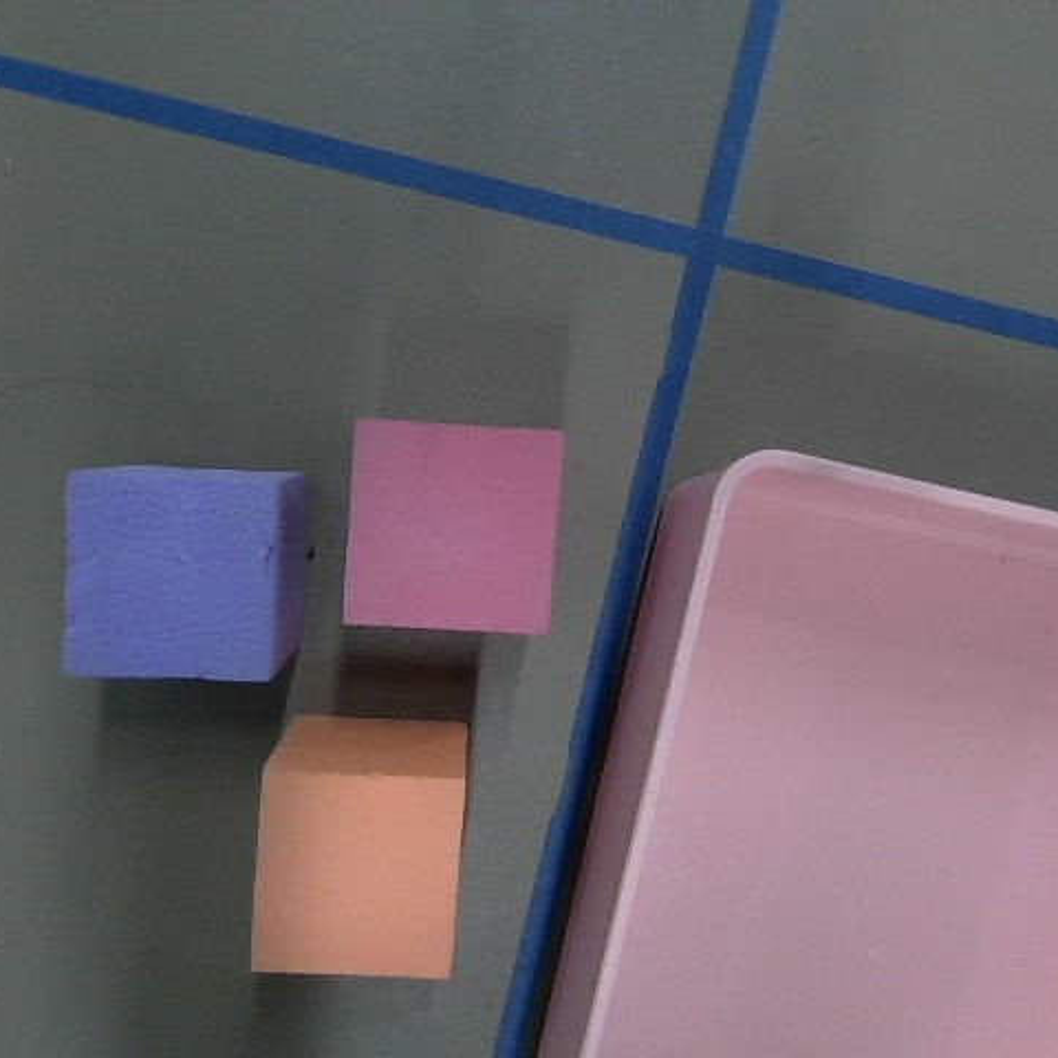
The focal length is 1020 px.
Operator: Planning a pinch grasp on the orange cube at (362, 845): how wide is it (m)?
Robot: 0.059 m
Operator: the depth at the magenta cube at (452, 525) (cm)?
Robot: 29.2 cm
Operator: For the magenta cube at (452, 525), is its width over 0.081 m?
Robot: No
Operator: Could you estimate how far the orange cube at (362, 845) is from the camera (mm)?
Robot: 298 mm
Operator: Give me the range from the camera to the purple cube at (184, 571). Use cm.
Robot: 28.8 cm
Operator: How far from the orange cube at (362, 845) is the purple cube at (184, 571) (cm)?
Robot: 9.5 cm
